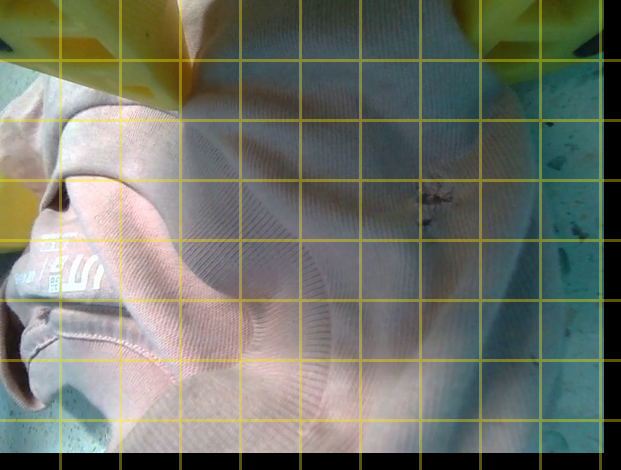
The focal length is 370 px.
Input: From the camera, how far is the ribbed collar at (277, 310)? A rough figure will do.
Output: I'd say 0.09 m.
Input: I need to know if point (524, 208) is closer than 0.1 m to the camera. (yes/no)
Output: Yes
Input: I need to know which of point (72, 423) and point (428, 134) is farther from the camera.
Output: I think point (72, 423).
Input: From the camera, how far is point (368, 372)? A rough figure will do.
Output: The depth is 0.08 m.
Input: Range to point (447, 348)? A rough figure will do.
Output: Estimated at 0.07 m.
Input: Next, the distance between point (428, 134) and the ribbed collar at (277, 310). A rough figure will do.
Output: About 0.06 m apart.
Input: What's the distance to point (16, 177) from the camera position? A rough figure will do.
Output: 0.16 m, roughly.
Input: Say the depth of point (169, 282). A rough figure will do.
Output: 0.11 m from the camera.
